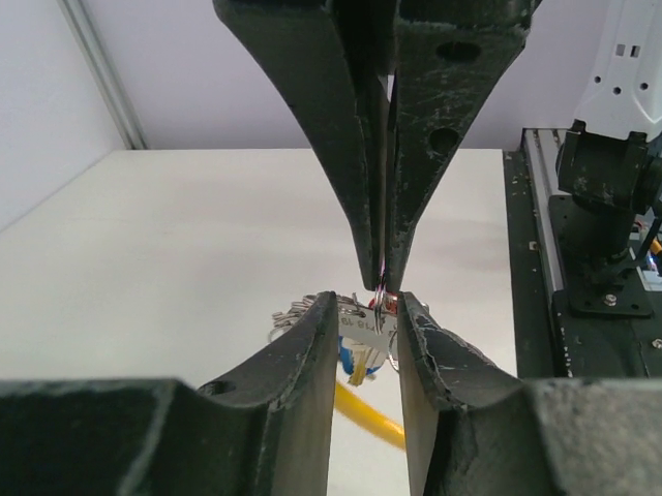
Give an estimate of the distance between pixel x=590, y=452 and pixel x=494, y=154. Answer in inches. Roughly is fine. ~27 inches
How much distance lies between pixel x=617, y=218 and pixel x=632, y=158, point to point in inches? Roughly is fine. ~3 inches
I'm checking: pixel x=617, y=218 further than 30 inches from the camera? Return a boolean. false
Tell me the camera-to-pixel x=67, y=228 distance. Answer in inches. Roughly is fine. ~26 inches
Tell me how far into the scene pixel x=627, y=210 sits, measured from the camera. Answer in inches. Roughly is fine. ~14 inches
